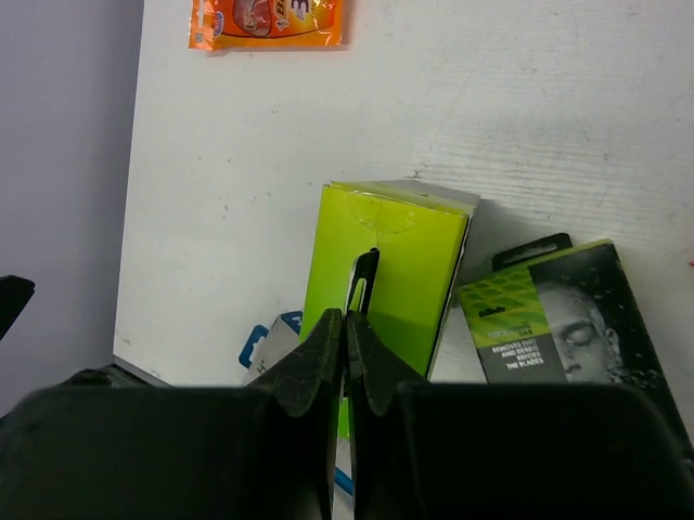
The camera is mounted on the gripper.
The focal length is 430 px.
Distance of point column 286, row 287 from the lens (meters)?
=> 0.430 meters.
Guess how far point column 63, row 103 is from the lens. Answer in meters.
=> 0.515 meters.
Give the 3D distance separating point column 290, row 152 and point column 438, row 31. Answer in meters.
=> 0.171 meters.
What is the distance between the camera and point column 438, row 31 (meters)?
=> 0.343 meters.
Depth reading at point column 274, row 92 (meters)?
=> 0.430 meters.
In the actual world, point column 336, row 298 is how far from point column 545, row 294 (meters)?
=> 0.163 meters.
